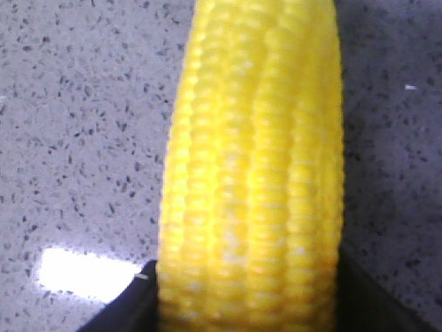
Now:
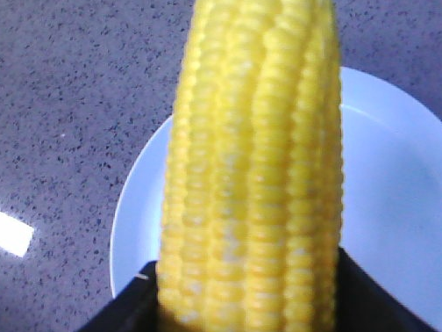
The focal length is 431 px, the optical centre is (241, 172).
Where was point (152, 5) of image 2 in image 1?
out of view
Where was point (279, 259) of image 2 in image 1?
moved
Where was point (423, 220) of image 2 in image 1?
out of view
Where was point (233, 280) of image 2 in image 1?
moved
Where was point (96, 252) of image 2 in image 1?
out of view
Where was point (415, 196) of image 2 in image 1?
out of view
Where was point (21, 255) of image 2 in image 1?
out of view
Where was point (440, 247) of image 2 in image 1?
out of view
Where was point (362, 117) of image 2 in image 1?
out of view
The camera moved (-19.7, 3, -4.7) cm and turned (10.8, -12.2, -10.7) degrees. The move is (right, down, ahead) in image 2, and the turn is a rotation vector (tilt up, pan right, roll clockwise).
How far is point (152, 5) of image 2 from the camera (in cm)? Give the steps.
Match in image 1: out of view, so can't triangulate
Depth by eye: about 29.6 cm
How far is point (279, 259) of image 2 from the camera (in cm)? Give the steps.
Match in image 1: it moved, so can't triangulate
Depth by eye: about 8.5 cm
